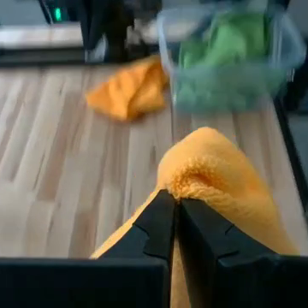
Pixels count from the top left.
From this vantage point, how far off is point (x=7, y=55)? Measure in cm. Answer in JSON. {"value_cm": 74.1}
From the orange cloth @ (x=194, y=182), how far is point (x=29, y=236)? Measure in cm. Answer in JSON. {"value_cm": 46.8}
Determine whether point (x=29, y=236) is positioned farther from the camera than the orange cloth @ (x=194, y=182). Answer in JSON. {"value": true}
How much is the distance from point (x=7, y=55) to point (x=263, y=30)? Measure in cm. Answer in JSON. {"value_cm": 64.3}
